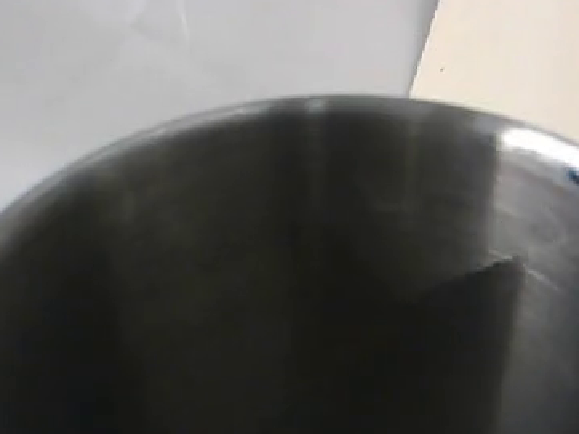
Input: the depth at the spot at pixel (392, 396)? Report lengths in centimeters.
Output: 13.2 cm
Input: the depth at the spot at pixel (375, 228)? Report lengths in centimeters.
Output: 11.4 cm
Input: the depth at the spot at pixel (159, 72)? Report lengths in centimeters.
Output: 42.6 cm
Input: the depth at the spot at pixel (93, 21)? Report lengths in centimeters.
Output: 41.1 cm
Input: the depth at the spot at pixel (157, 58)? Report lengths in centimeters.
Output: 42.6 cm
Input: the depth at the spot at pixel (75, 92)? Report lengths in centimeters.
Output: 40.3 cm
